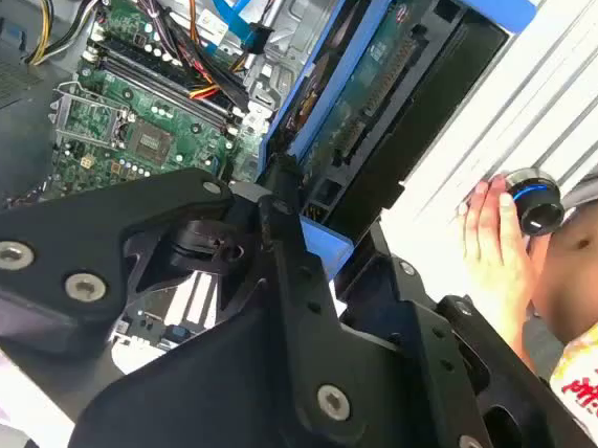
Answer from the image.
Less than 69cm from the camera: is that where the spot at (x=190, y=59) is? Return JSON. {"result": true}
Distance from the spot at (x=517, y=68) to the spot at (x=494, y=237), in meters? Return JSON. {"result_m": 0.178}
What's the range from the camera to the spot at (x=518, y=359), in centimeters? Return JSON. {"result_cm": 10.5}
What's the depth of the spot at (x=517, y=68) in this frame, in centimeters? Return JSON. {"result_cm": 41.8}
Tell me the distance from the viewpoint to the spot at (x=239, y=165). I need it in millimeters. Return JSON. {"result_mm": 457}
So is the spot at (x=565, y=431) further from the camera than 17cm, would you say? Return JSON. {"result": false}
